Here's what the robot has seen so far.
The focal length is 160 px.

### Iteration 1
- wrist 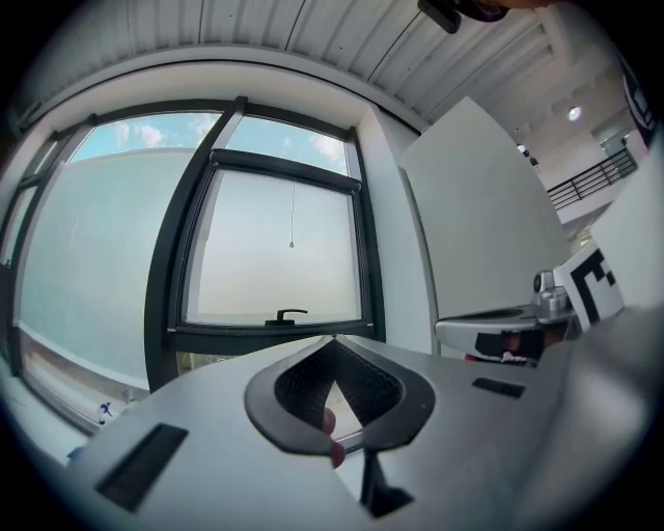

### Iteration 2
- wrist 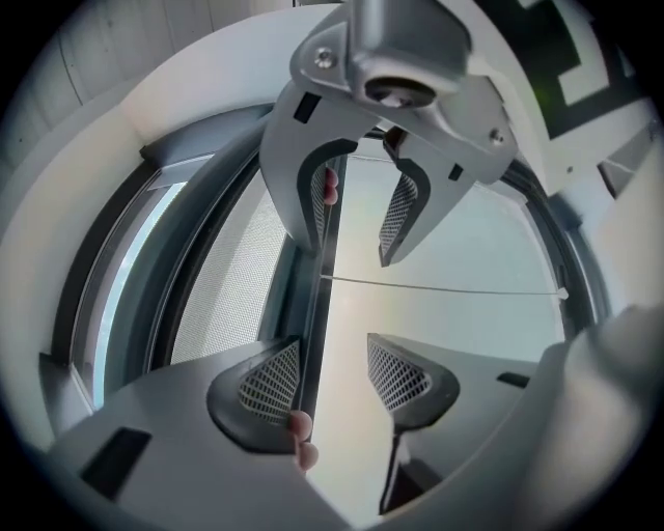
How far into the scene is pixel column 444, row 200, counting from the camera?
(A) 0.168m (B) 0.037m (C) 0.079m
(C)
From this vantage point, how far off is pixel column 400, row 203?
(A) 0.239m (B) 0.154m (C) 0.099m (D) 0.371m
(C)
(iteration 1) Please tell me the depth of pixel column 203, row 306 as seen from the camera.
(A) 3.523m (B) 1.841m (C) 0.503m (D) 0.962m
(C)
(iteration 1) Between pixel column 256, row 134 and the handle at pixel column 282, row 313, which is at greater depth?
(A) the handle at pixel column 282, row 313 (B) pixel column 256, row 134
(B)
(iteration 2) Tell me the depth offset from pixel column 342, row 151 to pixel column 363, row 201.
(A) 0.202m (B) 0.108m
(A)
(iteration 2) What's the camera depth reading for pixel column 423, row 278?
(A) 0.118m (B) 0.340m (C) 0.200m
(C)
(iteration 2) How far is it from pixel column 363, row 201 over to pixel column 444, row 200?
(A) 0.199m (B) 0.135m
(A)
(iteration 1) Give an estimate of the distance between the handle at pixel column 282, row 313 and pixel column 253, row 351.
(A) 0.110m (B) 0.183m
(B)
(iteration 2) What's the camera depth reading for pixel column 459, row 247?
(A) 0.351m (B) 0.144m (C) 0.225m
(C)
